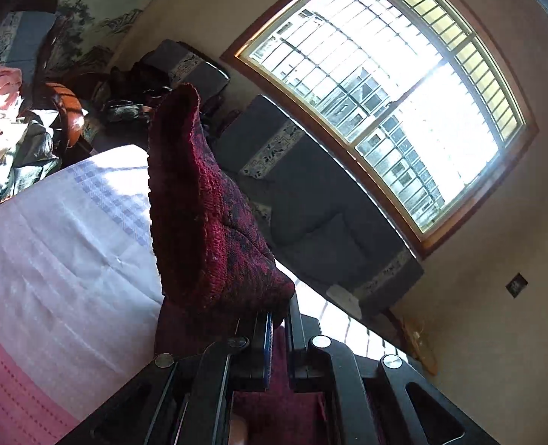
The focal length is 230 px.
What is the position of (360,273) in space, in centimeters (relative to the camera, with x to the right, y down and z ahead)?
(53.9, 31.4, 135.5)

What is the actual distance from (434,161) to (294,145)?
3.720 ft

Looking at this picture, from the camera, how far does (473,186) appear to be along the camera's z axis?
4.419 feet

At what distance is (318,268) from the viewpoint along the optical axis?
123.2 centimetres

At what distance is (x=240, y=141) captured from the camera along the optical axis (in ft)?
3.81

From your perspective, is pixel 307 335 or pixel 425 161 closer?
pixel 307 335

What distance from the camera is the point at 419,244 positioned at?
4.863 feet

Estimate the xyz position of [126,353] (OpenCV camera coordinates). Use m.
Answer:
(-0.154, 0.133, 0.177)

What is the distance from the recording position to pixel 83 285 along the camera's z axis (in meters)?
0.19

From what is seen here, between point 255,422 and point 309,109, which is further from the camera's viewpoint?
point 309,109

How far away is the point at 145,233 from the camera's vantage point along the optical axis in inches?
12.13

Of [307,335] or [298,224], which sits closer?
[307,335]

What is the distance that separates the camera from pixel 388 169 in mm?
1492

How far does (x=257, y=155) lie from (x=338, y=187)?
46.4cm

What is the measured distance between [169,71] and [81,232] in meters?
1.22

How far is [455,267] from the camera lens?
1.51 metres

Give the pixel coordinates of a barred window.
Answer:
(382, 104)
